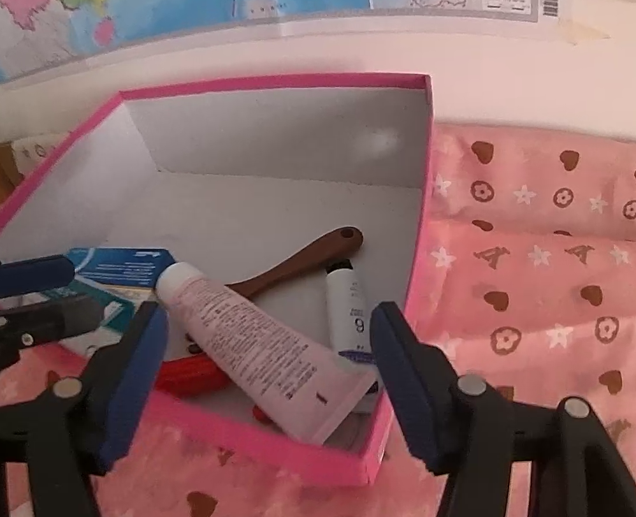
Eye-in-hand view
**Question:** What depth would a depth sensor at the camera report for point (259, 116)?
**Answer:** around 30.9 cm

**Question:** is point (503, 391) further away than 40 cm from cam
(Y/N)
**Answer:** N

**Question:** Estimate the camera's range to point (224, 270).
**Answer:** around 30.0 cm

